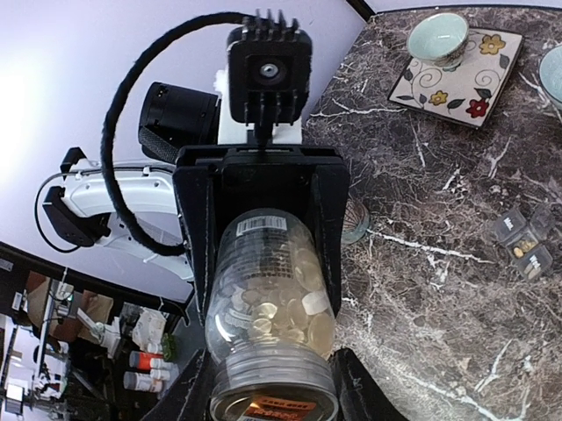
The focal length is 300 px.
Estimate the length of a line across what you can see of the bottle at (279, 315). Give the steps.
Real span ~ 4.6 cm
Edge pixels: (206, 318), (332, 313)
Span in pixels = sqrt((332 - 206)**2 + (318 - 313)**2) = 126 px
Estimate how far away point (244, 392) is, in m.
0.072
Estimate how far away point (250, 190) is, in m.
0.167
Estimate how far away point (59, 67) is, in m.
0.467
